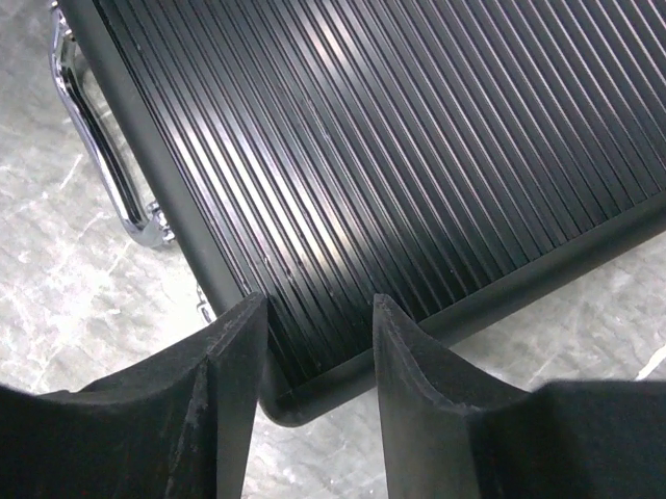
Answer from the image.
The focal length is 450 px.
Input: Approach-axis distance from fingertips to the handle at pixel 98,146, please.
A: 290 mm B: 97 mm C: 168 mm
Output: B
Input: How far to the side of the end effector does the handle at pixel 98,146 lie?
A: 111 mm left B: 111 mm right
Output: A
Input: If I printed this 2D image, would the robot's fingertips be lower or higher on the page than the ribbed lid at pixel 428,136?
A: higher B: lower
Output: B
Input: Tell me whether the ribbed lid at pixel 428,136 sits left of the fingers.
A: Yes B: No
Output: B
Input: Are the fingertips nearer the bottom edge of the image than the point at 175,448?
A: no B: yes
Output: A
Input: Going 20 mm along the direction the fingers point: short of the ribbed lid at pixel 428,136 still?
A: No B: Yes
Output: B
